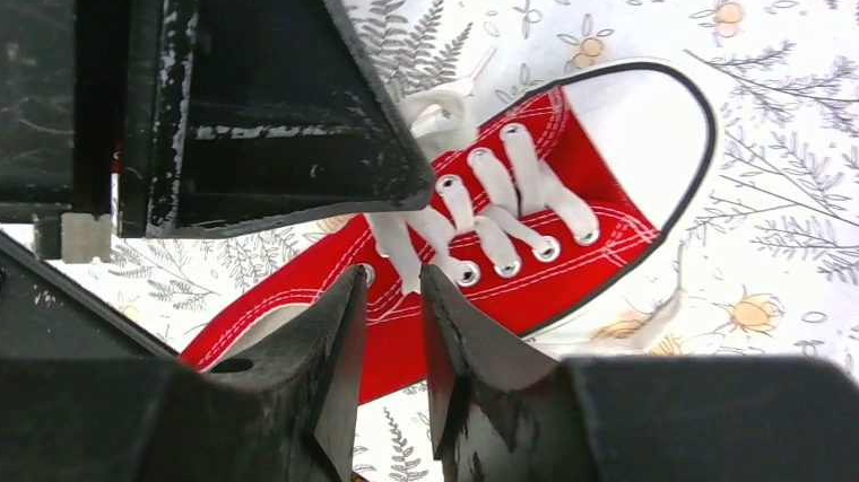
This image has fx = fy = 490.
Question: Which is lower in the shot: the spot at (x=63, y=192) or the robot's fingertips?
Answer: the robot's fingertips

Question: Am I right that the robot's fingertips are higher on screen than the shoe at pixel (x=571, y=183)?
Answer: no

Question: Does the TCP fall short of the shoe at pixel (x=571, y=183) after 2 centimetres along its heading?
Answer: yes

